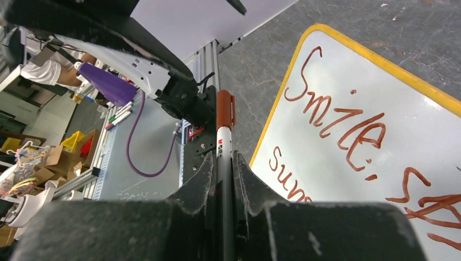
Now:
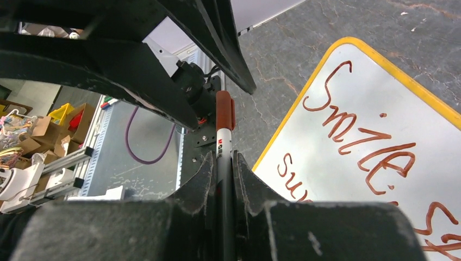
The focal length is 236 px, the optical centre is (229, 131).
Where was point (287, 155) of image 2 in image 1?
[276, 148]
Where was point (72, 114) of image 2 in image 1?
[82, 141]
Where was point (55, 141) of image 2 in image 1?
[67, 168]
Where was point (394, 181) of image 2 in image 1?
[371, 155]
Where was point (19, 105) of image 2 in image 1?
[34, 137]
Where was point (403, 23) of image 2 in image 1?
[384, 14]
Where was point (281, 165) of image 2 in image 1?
[272, 159]
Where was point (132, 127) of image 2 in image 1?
[135, 144]
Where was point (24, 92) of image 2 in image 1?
[38, 125]
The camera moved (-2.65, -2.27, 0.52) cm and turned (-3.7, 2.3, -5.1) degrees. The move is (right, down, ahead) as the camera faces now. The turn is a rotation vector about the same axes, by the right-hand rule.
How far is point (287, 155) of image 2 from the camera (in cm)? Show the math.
Match in image 1: (276, 148)
Lens distortion: small
Corrected for the turn = (276, 148) rotated by (3.7, -2.3, 5.1) degrees = (265, 136)
Parallax in x = 265 − 287 = -22 px
Pixels from centre = 265 − 229 = 36 px
Depth = (focal length × move right − pixels from centre × move ahead) ÷ parallax = (236 × (-2.65) − 36 × 0.52) ÷ (-22) = (-625.4 − 18.72) ÷ (-22) = -644.12 ÷ (-22) = 29.3 cm
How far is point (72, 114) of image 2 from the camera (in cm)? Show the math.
Match in image 1: (82, 141)
Lens distortion: small
Corrected for the turn = (82, 141) rotated by (3.7, -2.3, 5.1) degrees = (69, 112)
Parallax in x = 69 − 72 = -3 px, too small to triangulate
Estimated depth ≈ 266.6 cm
